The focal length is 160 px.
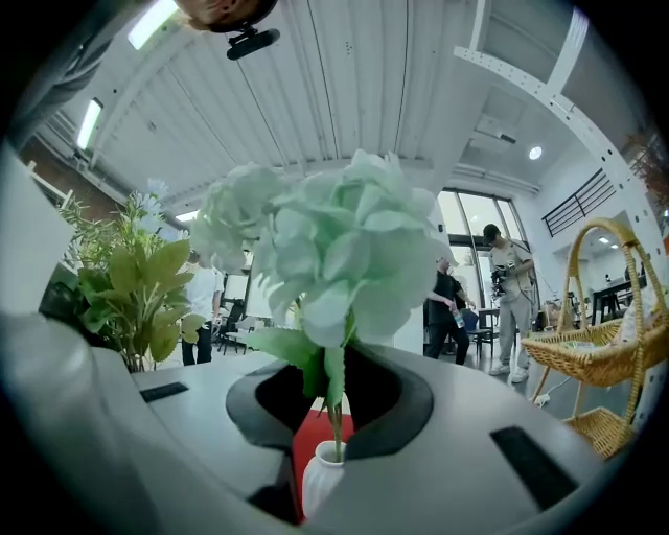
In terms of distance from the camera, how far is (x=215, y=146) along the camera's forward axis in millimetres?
1529

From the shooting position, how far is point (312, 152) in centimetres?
178.1

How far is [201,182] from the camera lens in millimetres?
2106

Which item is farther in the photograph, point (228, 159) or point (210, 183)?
point (210, 183)

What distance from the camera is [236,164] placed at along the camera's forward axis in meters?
1.882

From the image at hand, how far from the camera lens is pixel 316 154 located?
5.938 ft

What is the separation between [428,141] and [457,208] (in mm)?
3111

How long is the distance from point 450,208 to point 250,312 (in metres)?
5.837

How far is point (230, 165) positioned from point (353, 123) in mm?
1843

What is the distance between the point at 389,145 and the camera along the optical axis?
5.262 ft

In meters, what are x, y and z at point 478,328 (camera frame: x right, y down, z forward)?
(2.538, 1.137, 2.134)

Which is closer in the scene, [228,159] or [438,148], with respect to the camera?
[438,148]

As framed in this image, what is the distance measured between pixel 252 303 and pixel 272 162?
3110mm

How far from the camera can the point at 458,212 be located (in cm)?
354.5

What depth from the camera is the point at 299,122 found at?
1.389 metres

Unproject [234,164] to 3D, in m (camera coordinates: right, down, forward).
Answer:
(-1.491, -1.484, 1.873)

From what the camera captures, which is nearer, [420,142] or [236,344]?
[420,142]
